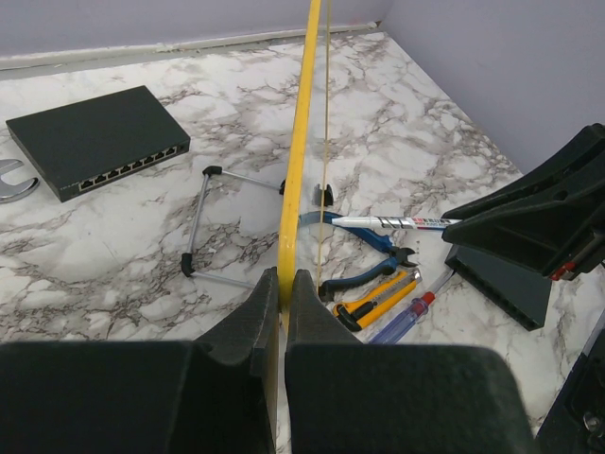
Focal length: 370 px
> need to line the fingers up with the marker at <376, 219>, which way, left or right? Reply in plain English.
right
> Relative to my fingertips, how far to the side is the yellow utility knife at <355, 314>? Reply in plain English.
2.5 in right to line up with the yellow utility knife at <355, 314>.
> Is the black box at <82, 146> inside 18 in of the manipulator's finger tips? (yes/no)
Yes
> Looking at the gripper, is the screwdriver at <400, 325> off to its left or its right? Reply in plain English.
Going by the photo, right.
> Tell me how far into the scene the marker at <376, 219> sits, measured from the camera. Reply in plain English.
Roughly 11.0 in from the viewpoint.
> What is the forward (approach-axis) distance from the jaw tips to the yellow utility knife at <355, 314>? Reply in plain English.
Close to 4.5 in.
